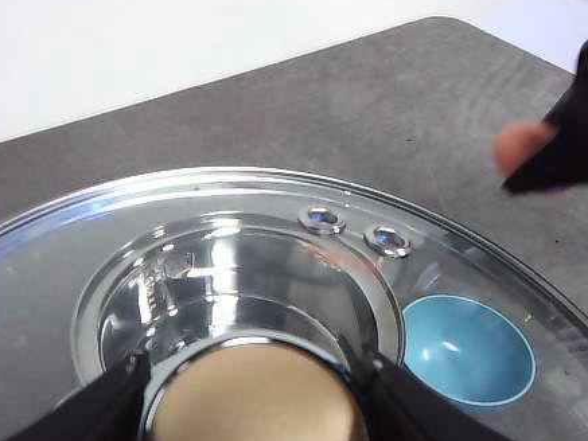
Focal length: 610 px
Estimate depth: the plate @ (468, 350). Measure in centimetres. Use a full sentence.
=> Along the camera's viewing axis, the plate @ (468, 350) is 57.3 cm out.
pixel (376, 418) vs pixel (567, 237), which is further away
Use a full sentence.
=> Between pixel (376, 418) and pixel (567, 237), the more distant from the lens is pixel (567, 237).
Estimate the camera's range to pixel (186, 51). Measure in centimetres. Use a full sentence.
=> Pixel (186, 51) is at a depth of 92.7 cm.
